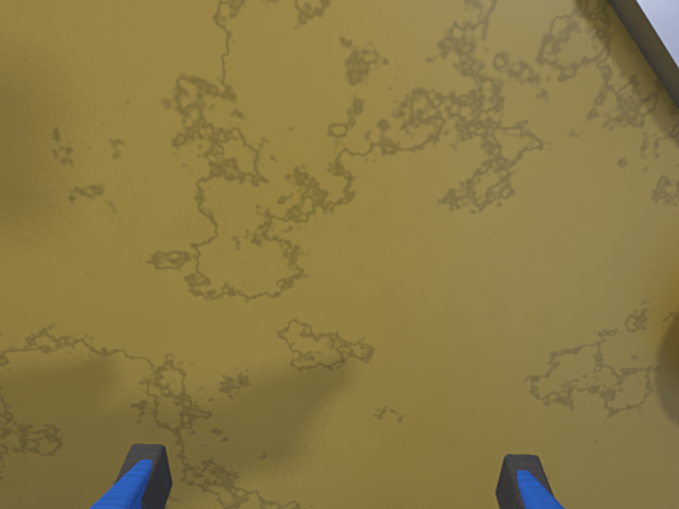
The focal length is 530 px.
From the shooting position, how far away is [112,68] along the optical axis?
13.7 centimetres

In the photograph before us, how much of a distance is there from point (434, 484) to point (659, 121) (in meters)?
0.159

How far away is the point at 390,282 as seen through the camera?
17.3 centimetres

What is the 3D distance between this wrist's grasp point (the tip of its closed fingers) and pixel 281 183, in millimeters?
80

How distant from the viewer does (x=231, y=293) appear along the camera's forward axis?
17.0 cm

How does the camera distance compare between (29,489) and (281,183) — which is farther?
(29,489)

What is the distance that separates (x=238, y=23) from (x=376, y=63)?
3.7 centimetres

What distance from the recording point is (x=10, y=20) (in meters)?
0.130

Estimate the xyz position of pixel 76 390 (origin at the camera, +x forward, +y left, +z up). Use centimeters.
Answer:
(18.3, 9.1, -4.7)

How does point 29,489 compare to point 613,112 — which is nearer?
point 613,112

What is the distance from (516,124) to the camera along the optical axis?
152 mm

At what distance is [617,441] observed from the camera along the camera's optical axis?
0.215 m

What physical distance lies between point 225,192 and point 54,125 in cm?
4.8

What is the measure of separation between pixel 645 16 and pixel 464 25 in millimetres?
43

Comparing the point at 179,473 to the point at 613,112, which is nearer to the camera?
the point at 613,112

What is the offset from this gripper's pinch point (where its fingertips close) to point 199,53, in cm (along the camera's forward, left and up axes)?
(1.8, 3.5, 10.1)

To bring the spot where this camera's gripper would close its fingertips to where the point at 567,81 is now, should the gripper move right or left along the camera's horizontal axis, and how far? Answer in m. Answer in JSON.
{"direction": "right", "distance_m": 0.065}

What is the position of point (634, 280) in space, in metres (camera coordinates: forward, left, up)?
(0.180, -0.101, -0.009)

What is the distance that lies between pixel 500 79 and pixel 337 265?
0.073 meters

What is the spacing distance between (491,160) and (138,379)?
0.452ft

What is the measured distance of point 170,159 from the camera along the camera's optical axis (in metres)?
0.149

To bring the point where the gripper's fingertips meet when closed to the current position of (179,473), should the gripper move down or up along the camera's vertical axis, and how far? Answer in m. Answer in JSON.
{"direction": "down", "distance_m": 0.037}

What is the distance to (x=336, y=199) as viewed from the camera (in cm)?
15.8

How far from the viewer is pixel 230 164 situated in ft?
0.496

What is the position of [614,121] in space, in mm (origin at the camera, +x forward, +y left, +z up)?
(154, -81, 39)
